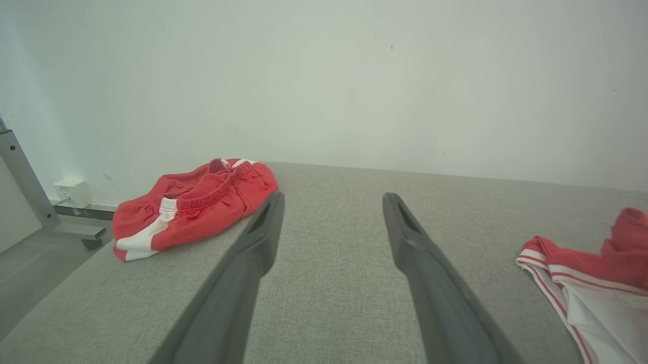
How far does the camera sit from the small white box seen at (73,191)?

80.0 centimetres

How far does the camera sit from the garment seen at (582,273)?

23.6 centimetres

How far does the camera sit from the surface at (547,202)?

38.0 centimetres

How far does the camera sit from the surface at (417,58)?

56.7 centimetres

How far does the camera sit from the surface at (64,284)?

25.4 centimetres

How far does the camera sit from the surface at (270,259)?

8.3 centimetres

